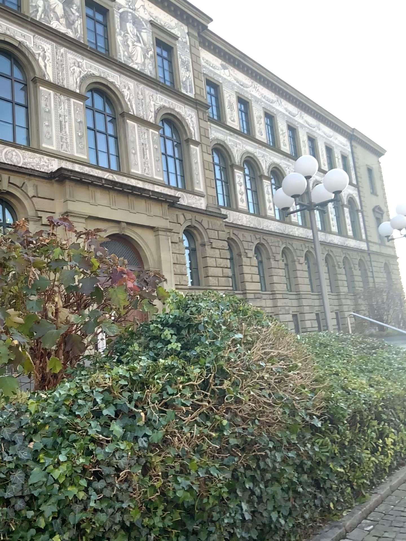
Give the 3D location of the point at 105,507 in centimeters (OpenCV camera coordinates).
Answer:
(-46, 117, 216)

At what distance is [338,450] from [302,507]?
0.85 m

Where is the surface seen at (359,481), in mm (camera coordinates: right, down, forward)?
(1423, 1964, 4062)

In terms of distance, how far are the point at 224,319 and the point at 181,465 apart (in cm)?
139

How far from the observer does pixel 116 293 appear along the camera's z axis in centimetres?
346

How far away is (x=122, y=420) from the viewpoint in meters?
2.44

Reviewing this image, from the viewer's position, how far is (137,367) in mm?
2738

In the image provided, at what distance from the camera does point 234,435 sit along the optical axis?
310 centimetres

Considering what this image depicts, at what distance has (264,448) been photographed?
3.27m

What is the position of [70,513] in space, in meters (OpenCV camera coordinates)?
(-0.61, 1.15, 2.08)

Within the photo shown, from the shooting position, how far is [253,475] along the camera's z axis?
3.11 metres

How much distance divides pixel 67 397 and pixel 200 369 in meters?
0.92

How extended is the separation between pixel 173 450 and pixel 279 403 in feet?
3.75

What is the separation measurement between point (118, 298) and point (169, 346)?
2.11 ft

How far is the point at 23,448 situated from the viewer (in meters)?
2.16

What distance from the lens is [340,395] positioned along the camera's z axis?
4434mm

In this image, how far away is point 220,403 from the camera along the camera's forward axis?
319cm
